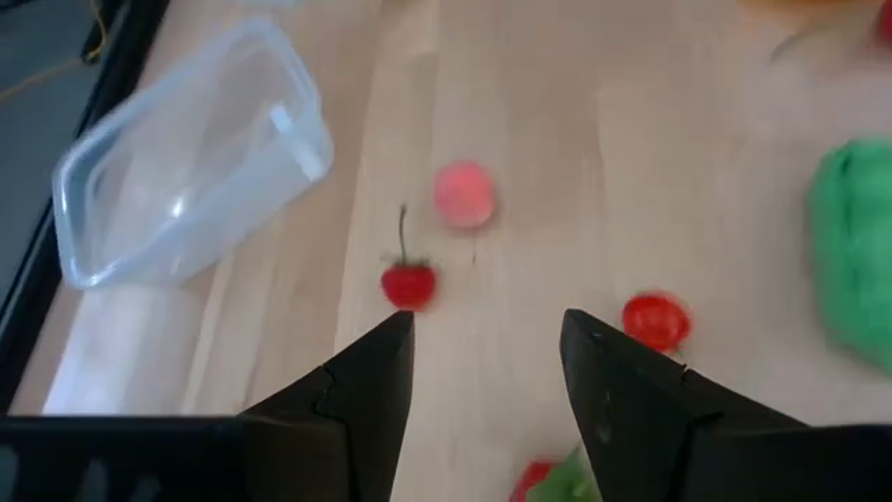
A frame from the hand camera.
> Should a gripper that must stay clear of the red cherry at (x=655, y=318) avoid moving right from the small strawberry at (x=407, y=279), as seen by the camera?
yes
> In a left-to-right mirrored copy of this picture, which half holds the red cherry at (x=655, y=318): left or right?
left
